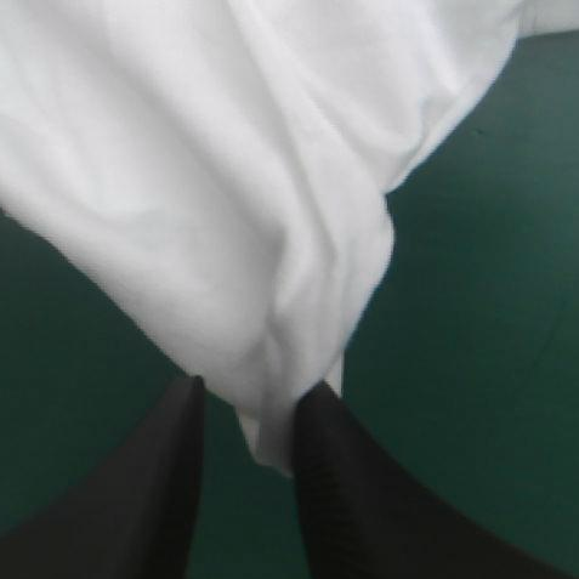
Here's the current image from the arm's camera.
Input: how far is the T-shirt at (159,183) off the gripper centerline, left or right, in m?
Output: left 0.022
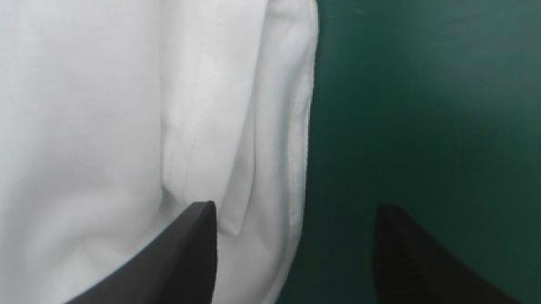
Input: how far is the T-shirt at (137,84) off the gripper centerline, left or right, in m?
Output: left 0.045
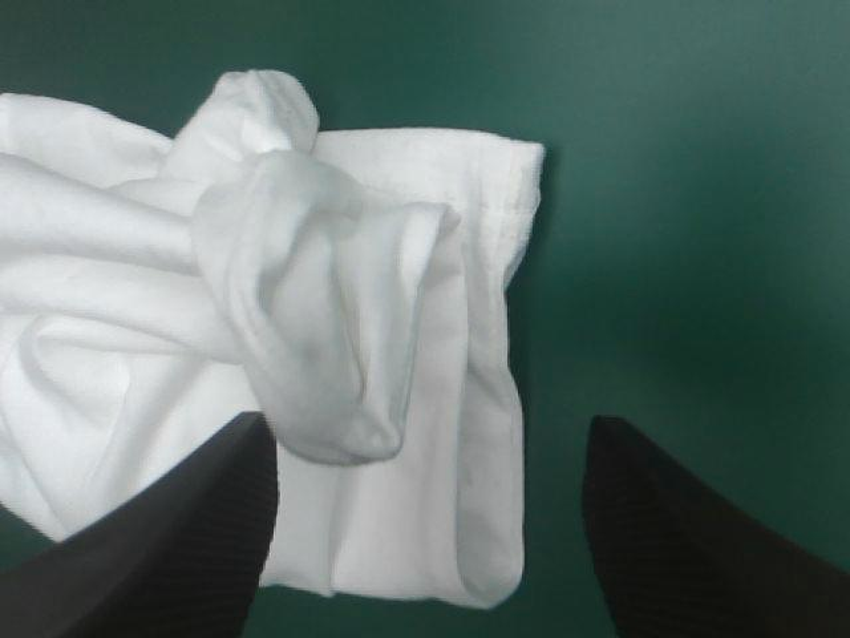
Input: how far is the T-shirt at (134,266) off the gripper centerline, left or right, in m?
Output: left 0.076
